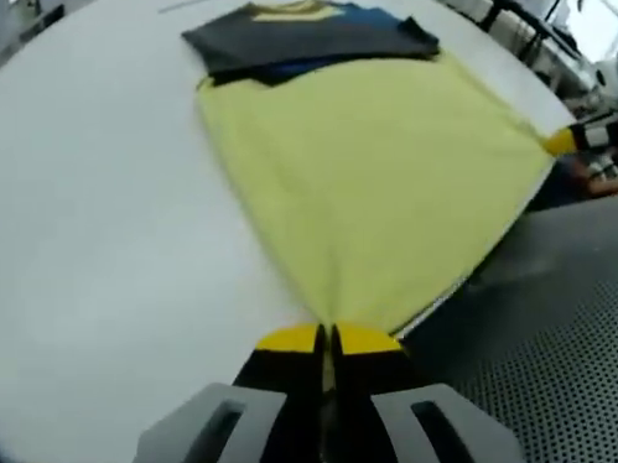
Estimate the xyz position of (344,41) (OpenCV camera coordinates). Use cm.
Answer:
(3.9, -21.8, 24.4)

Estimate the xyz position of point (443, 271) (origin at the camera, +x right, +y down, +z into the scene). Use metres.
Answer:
(0.082, 0.026, 0.145)

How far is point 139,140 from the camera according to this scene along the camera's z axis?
0.167 meters

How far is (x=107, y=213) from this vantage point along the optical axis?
14.2 cm

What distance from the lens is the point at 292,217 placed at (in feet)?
0.492

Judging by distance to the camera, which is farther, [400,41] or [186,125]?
[400,41]

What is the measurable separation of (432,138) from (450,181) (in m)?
0.045

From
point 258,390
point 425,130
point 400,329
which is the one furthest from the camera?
point 425,130

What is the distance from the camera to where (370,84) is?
21.7 cm

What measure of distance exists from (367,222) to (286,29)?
0.847 ft

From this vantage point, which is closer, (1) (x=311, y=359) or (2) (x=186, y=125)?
(1) (x=311, y=359)

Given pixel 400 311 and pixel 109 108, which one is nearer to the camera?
pixel 400 311

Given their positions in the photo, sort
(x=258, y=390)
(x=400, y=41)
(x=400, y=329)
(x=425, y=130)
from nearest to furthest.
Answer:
(x=258, y=390)
(x=400, y=329)
(x=425, y=130)
(x=400, y=41)

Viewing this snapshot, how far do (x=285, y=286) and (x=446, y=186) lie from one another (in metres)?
0.135

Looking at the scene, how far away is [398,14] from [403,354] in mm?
533

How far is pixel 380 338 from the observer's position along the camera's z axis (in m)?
0.096

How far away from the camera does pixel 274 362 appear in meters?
0.084

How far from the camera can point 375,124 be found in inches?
7.55

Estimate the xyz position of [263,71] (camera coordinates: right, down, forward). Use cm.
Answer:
(-4.4, -14.6, 20.8)

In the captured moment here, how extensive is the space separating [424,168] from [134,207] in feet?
0.676

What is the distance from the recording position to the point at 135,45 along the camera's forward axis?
9.11 inches

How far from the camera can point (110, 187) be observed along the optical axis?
14.9 cm

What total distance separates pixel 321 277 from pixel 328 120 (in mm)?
120
